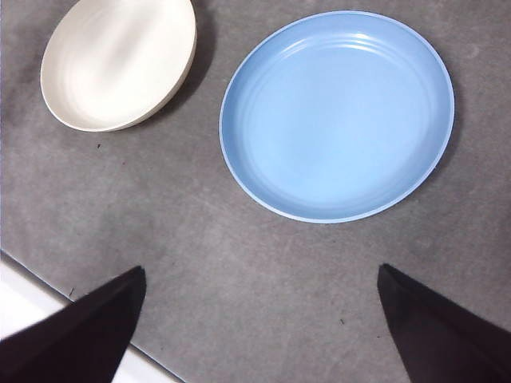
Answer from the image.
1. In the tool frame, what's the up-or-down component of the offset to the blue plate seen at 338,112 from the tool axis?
Up by 1.9 centimetres
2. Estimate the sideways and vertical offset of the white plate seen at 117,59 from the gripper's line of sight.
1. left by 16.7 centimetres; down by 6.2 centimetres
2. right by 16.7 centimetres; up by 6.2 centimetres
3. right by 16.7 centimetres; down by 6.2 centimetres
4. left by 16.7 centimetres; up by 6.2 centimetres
4. left by 16.7 centimetres; up by 6.2 centimetres
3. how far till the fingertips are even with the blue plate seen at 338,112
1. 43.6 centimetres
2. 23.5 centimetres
2. 23.5 centimetres
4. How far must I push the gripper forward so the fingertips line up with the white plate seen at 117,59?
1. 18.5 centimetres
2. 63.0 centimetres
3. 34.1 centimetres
3. 34.1 centimetres
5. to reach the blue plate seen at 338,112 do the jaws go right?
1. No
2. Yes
2. Yes
